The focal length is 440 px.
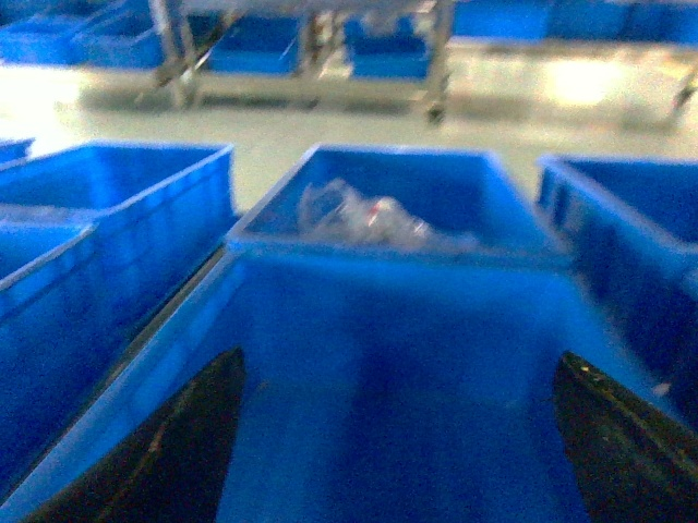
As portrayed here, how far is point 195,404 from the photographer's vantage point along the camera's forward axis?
0.262ft

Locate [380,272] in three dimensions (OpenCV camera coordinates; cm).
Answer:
(2.0, 0.0, 41.9)

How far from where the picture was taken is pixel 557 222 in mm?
723

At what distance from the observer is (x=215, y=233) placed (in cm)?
82.5

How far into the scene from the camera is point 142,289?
0.589 m

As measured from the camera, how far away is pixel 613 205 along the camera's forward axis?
0.539 meters

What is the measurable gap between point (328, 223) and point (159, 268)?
0.253 m

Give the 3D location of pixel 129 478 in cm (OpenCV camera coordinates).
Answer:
(-3.3, 3.0, 6.4)

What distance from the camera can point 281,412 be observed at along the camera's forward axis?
1.466 ft

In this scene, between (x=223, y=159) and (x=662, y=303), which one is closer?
(x=662, y=303)

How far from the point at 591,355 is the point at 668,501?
0.283 m

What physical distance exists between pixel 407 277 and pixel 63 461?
0.958 ft

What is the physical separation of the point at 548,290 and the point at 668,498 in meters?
0.350

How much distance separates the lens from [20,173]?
736 millimetres

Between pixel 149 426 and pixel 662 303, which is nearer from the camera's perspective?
pixel 149 426

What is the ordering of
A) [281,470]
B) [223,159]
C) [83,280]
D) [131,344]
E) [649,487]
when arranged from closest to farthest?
[649,487]
[281,470]
[83,280]
[131,344]
[223,159]

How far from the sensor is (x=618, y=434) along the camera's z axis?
7.8cm

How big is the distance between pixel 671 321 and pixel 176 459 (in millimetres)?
480

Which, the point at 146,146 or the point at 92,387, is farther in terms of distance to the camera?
the point at 146,146

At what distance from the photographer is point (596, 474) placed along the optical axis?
84 mm

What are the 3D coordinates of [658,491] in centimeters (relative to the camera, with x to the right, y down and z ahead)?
(4.7, 3.4, 6.9)

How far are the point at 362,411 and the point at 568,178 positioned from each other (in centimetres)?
48.4

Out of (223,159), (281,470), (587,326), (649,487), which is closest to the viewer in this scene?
(649,487)
